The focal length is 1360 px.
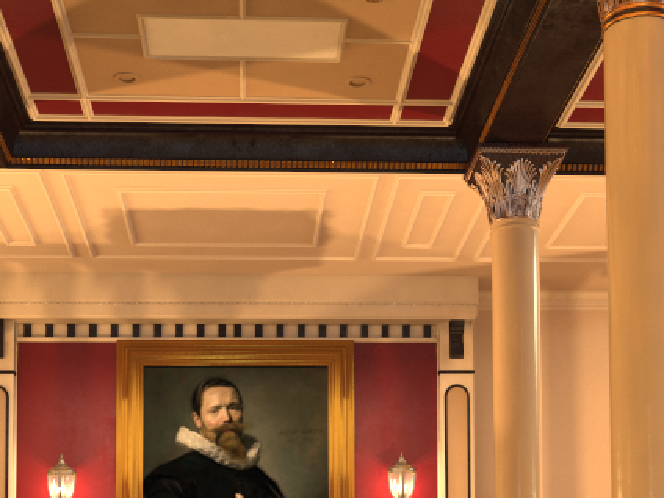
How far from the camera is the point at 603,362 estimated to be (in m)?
15.3

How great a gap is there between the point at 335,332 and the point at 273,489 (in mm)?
1848

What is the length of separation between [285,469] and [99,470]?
198cm

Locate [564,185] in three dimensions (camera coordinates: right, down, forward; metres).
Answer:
(2.01, -0.53, 12.33)

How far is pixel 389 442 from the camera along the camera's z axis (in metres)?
14.7

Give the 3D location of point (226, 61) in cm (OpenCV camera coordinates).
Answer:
(-73, -120, 970)

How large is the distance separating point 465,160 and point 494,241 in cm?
81

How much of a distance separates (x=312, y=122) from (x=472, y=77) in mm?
1333

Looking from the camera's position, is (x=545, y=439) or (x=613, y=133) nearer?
(x=613, y=133)

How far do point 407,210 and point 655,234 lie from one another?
240 inches

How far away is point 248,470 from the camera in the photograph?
14460 millimetres

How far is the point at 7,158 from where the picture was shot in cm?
1053

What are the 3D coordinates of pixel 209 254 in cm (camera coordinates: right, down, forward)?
(-125, 7, 1405)

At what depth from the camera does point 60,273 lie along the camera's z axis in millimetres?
14583

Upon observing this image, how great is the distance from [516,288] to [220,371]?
5416 millimetres

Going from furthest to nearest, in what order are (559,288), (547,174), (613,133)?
(559,288)
(547,174)
(613,133)

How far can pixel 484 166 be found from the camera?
405 inches

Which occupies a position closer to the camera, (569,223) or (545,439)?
(569,223)

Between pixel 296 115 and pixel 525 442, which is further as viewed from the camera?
pixel 296 115

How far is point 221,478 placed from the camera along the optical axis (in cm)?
1442

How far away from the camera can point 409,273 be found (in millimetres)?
14749

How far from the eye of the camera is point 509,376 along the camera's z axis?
9.91 m

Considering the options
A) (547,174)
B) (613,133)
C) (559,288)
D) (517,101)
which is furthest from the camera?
(559,288)
